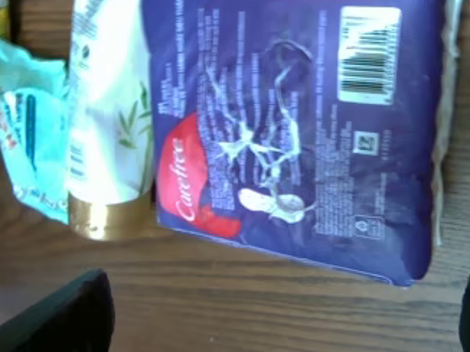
Q: In the image, which direction should the teal packet at [23, 78] be nudged to increase its distance from the purple pack at [299, 31], left or right?
A: Left
Q: Gripper yanks the teal packet at [23, 78] sideways, camera view: which way does it go, left or right?
A: Right
Q: In 'the purple pack at [299, 31] is ___ the camera than the teal packet at [23, 78]', which phrase, farther from or closer to, would make the sentence right?
A: Closer to
